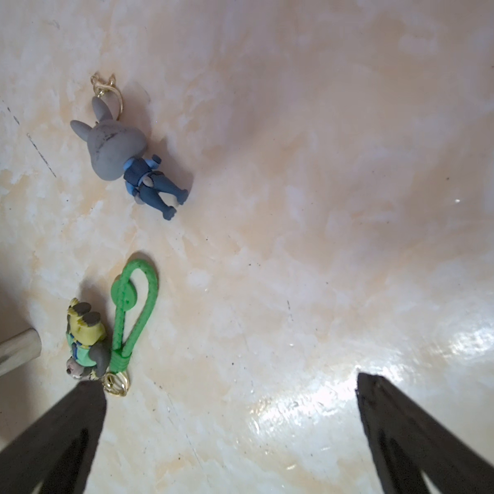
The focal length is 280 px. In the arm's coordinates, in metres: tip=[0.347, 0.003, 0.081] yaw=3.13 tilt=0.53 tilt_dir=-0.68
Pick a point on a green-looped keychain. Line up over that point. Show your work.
Green-looped keychain: at (123, 290)
Going straight down, the gripper lands at: (282, 320)
Error right in the picture ≈ -0.115 m
Error up in the picture ≈ 0.003 m
Picture right, in the arm's axes = (cos(yaw), sin(yaw)) = (cos(3.13), sin(3.13)) = (-1.000, 0.012)
Picture up, in the arm's axes = (-sin(yaw), cos(yaw)) = (-0.012, -1.000)
Move = error right * picture right + error up * picture up = -0.115 * (-1.000, 0.012) + 0.003 * (-0.012, -1.000) = (0.115, -0.004) m
Target = tip + move = (0.347, 0.003) + (0.115, -0.004) = (0.462, -0.001) m
Distance to move = sqrt(0.115^2 + (-0.004)^2) = 0.115 m
Lined up already (within 0.02 m)? 0.115 >= 0.02, so no
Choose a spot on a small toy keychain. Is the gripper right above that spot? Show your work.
Small toy keychain: at (90, 361)
Going straight down, the gripper lands at: (282, 320)
Error right in the picture ≈ -0.142 m
Error up in the picture ≈ -0.051 m
Picture right, in the arm's axes = (cos(yaw), sin(yaw)) = (cos(3.13), sin(3.13)) = (-1.000, 0.012)
Picture up, in the arm's axes = (-sin(yaw), cos(yaw)) = (-0.012, -1.000)
Move = error right * picture right + error up * picture up = -0.142 * (-1.000, 0.012) + (-0.051) * (-0.012, -1.000) = (0.143, 0.049) m
Target = tip + move = (0.347, 0.003) + (0.143, 0.049) = (0.490, 0.052) m
Distance to move = sqrt(0.143^2 + 0.049^2) = 0.151 m
Lined up (within 0.02 m)? 0.151 >= 0.02, so no
